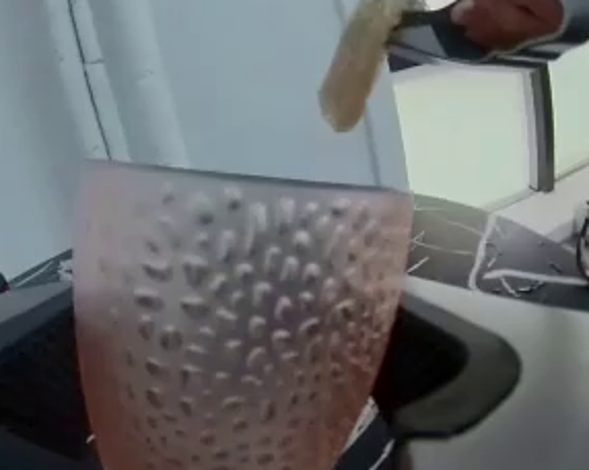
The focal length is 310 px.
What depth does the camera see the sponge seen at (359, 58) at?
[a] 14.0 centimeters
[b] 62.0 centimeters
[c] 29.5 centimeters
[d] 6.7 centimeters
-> a
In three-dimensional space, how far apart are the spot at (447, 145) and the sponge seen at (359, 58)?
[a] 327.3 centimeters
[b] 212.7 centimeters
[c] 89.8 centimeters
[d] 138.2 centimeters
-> d
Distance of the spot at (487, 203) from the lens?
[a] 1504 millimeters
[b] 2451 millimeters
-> a
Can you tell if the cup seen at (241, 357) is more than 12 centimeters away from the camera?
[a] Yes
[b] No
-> b
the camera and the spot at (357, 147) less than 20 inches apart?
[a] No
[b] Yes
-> a
